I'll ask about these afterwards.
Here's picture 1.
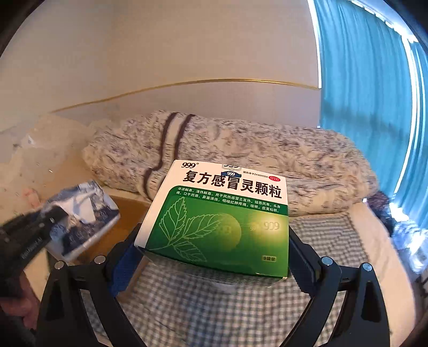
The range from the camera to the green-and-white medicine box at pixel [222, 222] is 9.0 cm.
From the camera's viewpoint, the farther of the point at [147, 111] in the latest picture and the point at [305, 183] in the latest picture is the point at [147, 111] in the latest picture.
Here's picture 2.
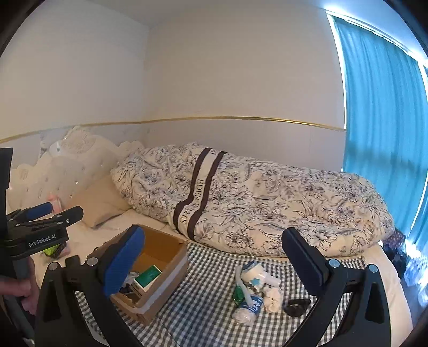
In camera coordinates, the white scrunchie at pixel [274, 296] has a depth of 36.9 cm.
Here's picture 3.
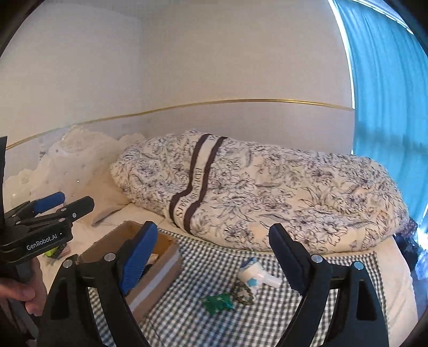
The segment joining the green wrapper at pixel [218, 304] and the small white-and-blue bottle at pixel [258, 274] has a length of 14.0 cm.
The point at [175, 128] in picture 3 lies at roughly 146.9 cm from the camera.
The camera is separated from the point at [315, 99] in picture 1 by 101.3 cm.
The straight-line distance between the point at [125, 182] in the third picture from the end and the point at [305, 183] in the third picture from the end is 80.0 cm.
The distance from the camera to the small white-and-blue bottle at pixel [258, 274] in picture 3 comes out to 40.0 cm.
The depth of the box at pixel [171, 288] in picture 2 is 38.5 cm.
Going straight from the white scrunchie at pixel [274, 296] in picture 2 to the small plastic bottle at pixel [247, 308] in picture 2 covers 10.2 cm.
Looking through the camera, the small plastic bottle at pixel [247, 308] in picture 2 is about 32.2 cm away.
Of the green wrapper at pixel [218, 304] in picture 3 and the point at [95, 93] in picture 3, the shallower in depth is the green wrapper at pixel [218, 304] in picture 3.
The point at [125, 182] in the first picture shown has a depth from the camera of 71.8 cm.
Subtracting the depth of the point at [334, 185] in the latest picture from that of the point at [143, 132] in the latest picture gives 104.2 cm.
